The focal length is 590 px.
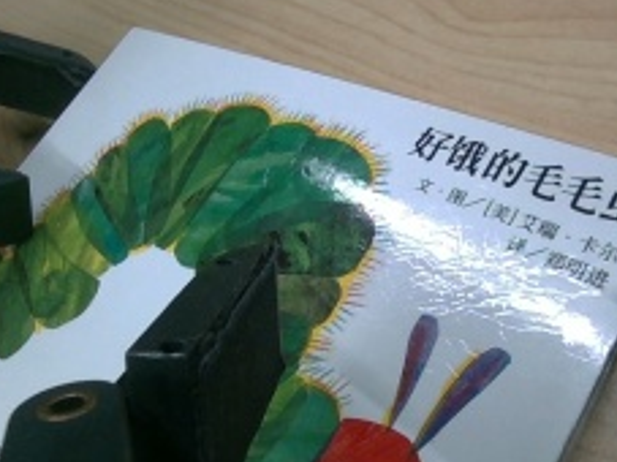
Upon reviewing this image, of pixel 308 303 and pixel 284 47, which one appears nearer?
pixel 308 303

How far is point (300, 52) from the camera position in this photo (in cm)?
18.7

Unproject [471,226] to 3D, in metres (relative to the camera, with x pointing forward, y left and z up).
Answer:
(0.101, -0.029, 0.001)

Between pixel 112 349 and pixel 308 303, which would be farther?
pixel 112 349

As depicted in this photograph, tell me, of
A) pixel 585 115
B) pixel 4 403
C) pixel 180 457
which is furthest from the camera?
pixel 4 403

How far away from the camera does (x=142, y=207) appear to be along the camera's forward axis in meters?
0.17

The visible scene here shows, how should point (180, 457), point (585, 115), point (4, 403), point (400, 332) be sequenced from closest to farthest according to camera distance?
point (180, 457) → point (400, 332) → point (585, 115) → point (4, 403)

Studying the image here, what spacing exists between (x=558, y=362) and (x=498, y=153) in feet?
0.14

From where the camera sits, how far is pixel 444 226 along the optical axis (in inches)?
4.11

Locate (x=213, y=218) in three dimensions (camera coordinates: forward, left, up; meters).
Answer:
(0.146, 0.022, 0.003)

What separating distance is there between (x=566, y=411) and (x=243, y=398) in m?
0.05

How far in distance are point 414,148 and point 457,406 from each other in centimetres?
5.8

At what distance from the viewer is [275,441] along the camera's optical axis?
0.10m

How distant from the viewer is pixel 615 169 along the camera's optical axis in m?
0.09

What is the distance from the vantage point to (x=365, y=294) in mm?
104

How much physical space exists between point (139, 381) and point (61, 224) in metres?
0.12

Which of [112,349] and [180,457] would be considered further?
[112,349]

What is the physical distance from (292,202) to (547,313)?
2.58 inches

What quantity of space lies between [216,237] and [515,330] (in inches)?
2.97

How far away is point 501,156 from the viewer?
10.8 centimetres

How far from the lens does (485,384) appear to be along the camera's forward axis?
8.6cm

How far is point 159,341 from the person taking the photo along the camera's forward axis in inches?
2.80

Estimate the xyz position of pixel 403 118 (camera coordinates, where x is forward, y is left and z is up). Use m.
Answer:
(0.133, -0.022, 0.026)
